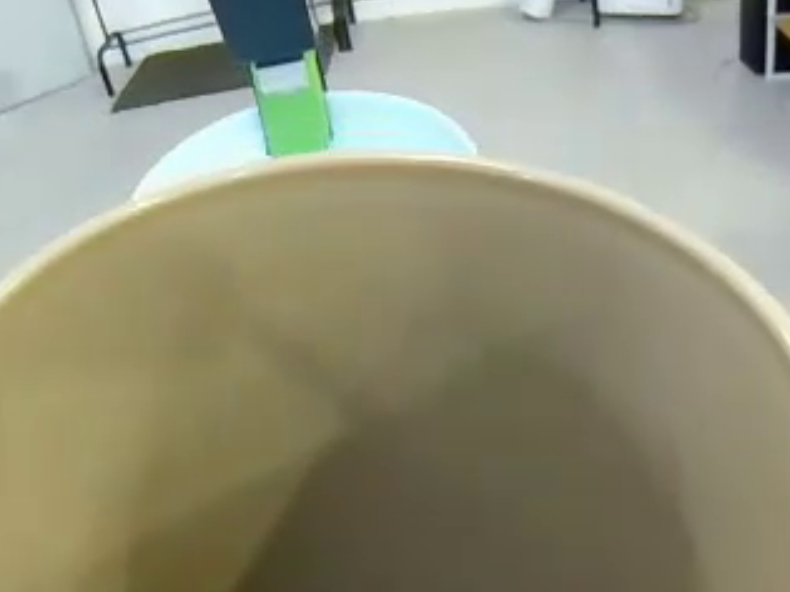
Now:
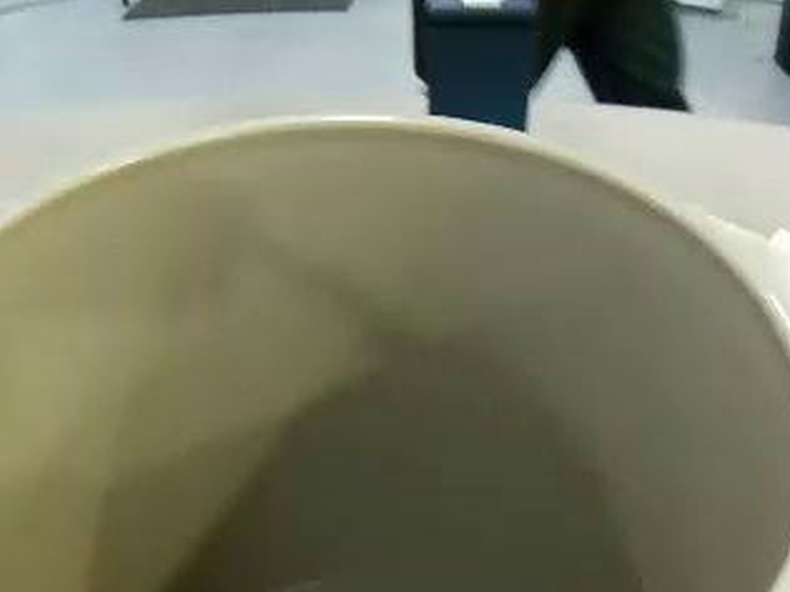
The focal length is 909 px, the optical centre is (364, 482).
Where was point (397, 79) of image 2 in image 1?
[387, 140]
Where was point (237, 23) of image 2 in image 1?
[223, 101]
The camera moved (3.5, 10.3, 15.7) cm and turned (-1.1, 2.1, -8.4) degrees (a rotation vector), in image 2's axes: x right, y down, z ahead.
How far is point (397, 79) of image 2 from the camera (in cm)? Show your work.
Same point in image 1: (387, 140)
Lens distortion: too large to triangulate
Estimated depth ≈ 257.7 cm
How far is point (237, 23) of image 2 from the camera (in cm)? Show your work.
Same point in image 1: (223, 101)
Lens distortion: too large to triangulate
Estimated depth ≈ 303.5 cm
